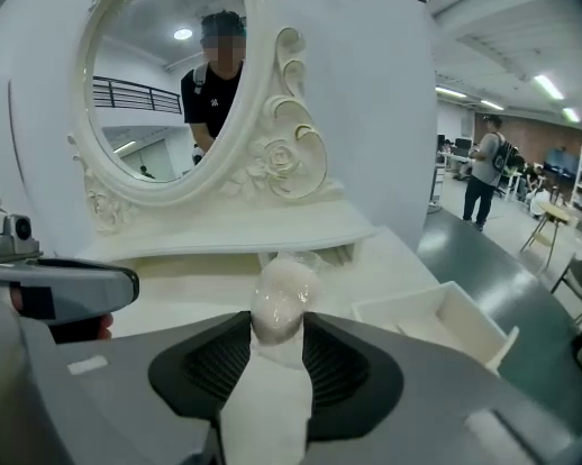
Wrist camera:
**Question:** Tell me how far it is between the surface at (256, 389) and the surface at (328, 180). Measure in millimeters.
**Answer:** 340

**Question:** i need the depth for the surface at (256, 389)
Measure in millimeters.
**Answer:** 149

**Question:** So how far away from us is the surface at (328, 180) in this picture, in millimeters?
**Answer:** 314

**Question:** In this image, is the surface at (170, 103) over 7000 mm away from the camera? (Y/N)
**Answer:** N

**Question:** Between the surface at (272, 129) and the surface at (257, 183), how much farther out is the latter, in millimeters?
**Answer:** 46

**Question:** From where this photo was taken, how far away is the surface at (355, 239), in millimeters?
**Answer:** 231

**Question:** What's the distance from my viewpoint to the surface at (285, 106), in millimeters?
**Answer:** 243

